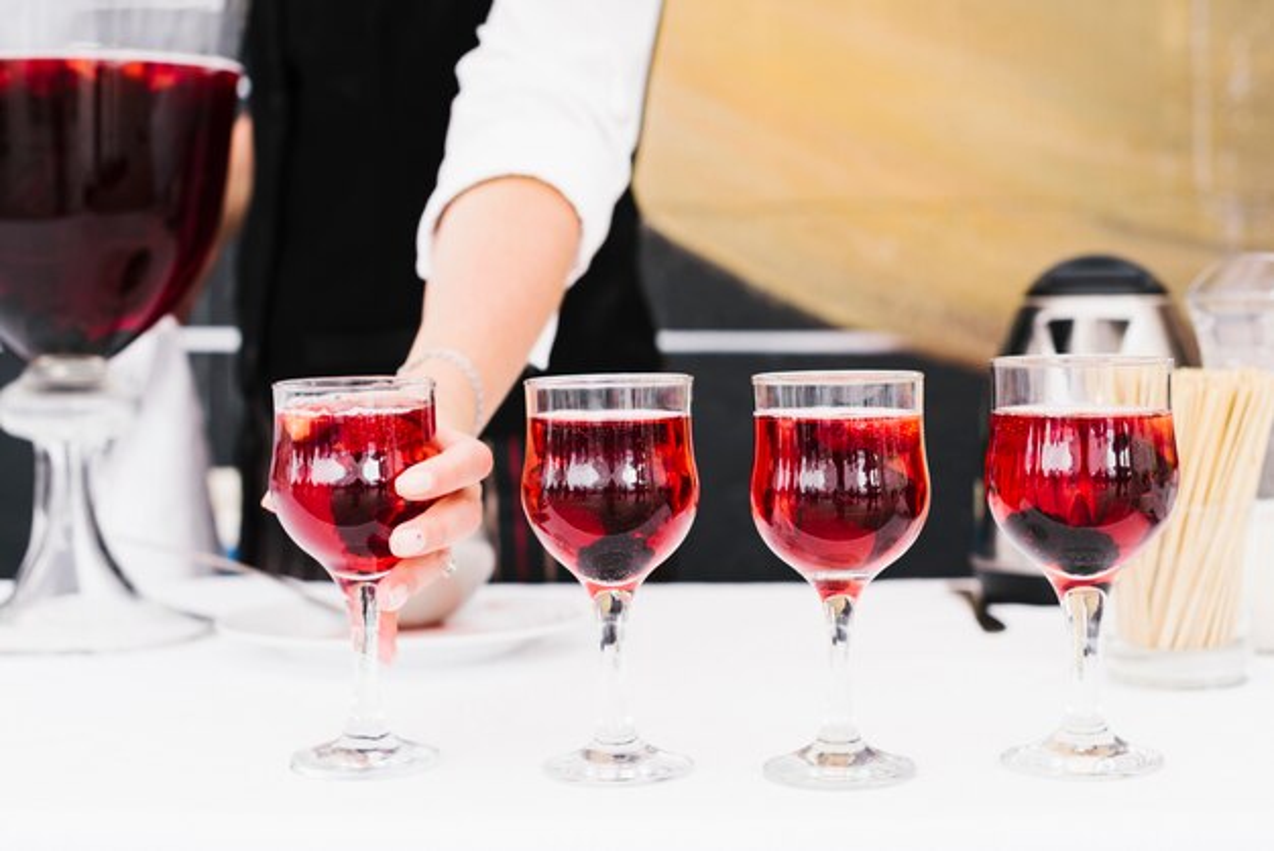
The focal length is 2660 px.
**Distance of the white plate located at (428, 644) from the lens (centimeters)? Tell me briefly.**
123.9 centimetres.

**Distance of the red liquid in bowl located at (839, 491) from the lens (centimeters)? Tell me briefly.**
104.8 centimetres.

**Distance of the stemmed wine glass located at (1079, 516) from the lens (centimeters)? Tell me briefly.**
105.7 centimetres.

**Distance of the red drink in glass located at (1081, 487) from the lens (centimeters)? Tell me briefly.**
105.8 centimetres.

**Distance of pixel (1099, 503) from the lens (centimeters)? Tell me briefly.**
105.6 centimetres.

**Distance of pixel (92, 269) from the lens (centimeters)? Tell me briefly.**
136.7 centimetres.

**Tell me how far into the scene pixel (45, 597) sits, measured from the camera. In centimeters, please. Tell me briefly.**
Approximately 138.9 centimetres.

